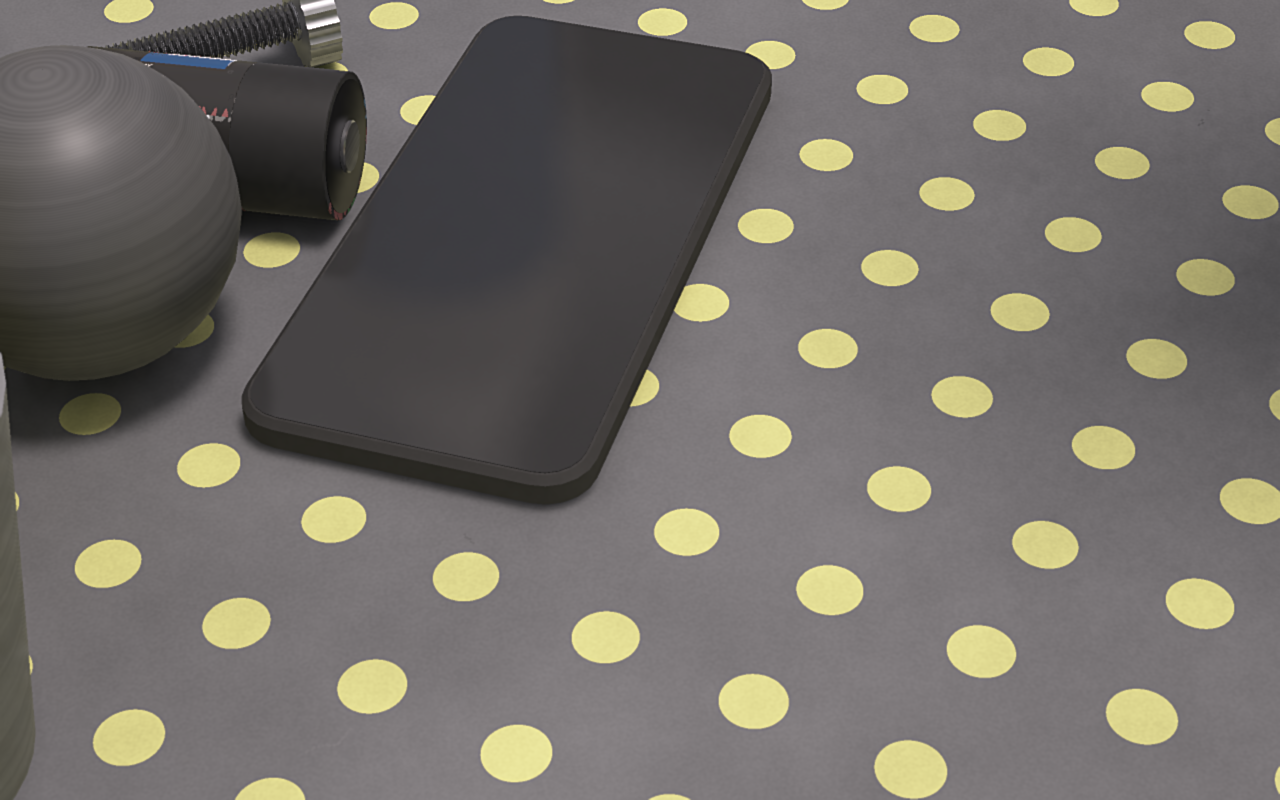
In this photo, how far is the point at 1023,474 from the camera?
0.424 metres

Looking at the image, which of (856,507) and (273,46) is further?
(273,46)

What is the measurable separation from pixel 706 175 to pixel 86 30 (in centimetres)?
17.1

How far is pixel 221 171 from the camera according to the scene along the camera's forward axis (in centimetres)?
42.5

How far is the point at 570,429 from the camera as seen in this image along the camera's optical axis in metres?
0.422

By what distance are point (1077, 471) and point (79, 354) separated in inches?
7.70

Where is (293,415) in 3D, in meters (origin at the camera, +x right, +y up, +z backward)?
(-0.068, -0.003, -0.426)

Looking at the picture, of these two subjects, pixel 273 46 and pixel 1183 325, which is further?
pixel 273 46

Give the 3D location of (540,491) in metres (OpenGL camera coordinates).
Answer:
(-0.019, -0.018, -0.415)

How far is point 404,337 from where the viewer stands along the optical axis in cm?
44.3

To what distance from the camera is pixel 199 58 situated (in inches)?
18.78

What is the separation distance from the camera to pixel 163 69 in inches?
18.58

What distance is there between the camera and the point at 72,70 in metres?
0.413

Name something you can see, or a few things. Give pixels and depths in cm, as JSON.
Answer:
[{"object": "phone", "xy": [515, 262], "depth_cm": 46.1}]

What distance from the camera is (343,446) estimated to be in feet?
1.386

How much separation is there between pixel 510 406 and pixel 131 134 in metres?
0.089

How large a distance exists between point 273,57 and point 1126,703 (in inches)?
10.67

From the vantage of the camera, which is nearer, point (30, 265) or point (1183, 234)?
point (30, 265)
